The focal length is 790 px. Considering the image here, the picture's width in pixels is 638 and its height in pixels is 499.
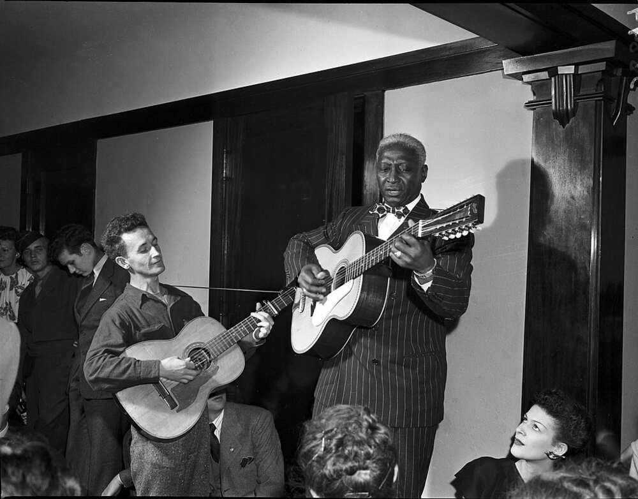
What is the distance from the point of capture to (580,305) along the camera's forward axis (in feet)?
8.88

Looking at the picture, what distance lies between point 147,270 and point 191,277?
3.63 feet

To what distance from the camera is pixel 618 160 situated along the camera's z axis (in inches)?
110

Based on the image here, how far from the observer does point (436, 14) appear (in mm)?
2291

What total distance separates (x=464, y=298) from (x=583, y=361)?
1.80 ft

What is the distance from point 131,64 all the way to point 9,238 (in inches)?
46.0

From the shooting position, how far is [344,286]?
8.71 ft

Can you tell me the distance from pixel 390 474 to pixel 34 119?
3715mm

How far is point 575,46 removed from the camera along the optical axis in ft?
8.68

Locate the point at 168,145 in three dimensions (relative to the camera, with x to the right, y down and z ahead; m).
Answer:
(-0.81, -0.56, 4.21)

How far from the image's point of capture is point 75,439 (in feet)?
11.9

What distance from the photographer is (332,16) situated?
3533 millimetres

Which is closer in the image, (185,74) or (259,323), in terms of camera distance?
(259,323)

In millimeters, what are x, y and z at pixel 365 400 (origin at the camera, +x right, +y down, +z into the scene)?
(154, 503, 2615)

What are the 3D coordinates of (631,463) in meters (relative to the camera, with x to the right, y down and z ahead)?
(1.05, 0.72, 2.65)

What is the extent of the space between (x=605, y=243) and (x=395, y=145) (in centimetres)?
80

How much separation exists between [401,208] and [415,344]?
47 cm

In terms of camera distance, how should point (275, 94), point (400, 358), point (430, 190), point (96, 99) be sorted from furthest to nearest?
point (96, 99)
point (275, 94)
point (430, 190)
point (400, 358)

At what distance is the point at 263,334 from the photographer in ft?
9.72

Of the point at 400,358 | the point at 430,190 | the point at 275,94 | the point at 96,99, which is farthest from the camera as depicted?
the point at 96,99

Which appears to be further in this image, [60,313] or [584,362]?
[60,313]

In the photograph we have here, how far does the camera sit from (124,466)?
348cm

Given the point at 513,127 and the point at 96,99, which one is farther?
the point at 96,99
